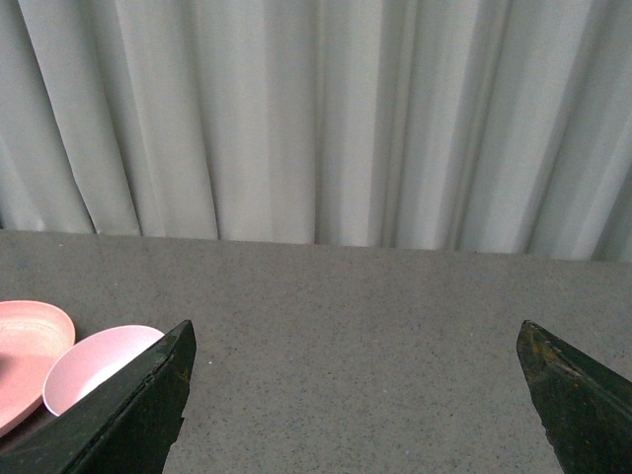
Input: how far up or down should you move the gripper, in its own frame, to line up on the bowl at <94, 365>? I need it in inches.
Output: 10.5 down
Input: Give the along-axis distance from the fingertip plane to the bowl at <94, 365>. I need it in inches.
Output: 9.0
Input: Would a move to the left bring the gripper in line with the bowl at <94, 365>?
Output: yep
